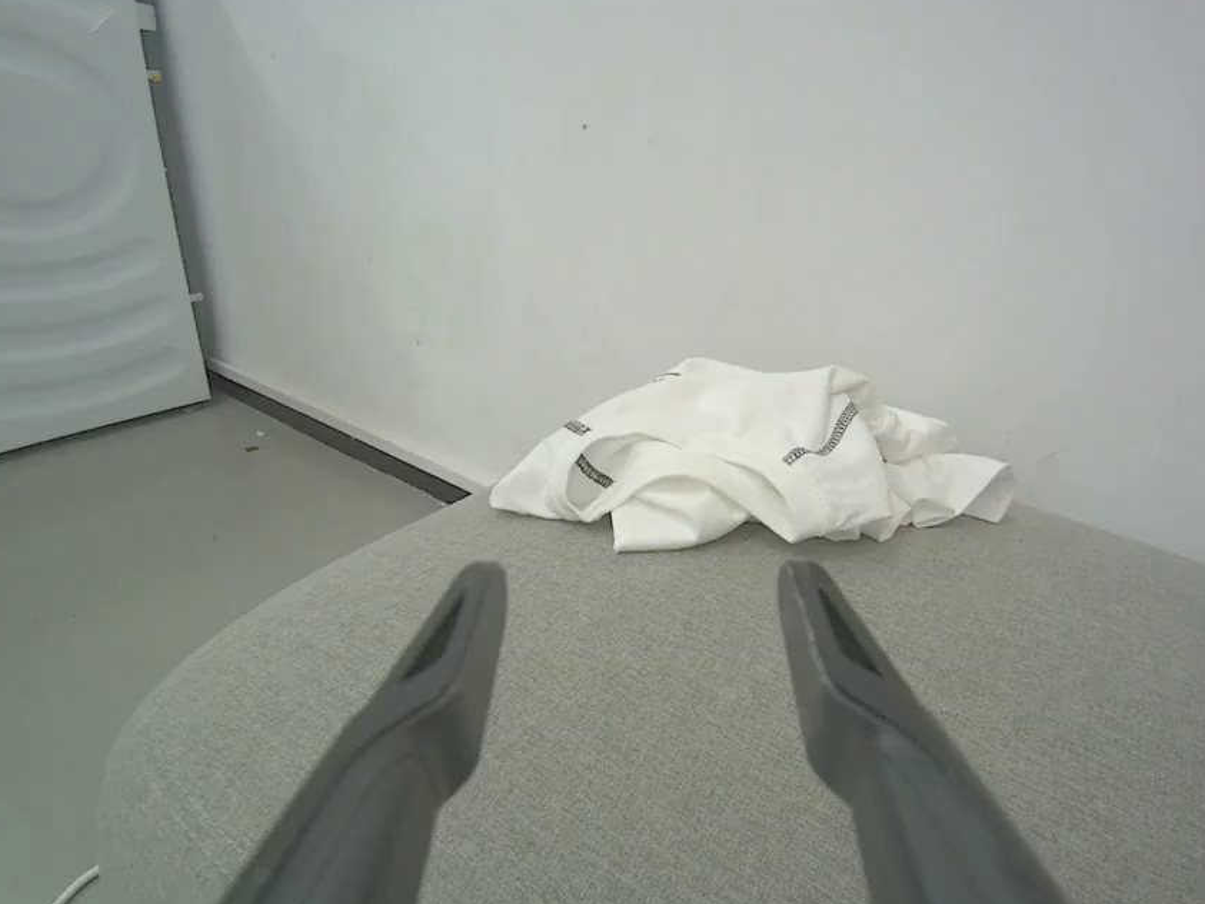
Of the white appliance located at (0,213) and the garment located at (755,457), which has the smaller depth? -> the garment
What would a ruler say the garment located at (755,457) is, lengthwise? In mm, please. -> around 293 mm
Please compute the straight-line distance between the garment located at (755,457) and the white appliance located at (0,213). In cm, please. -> around 132.5 cm
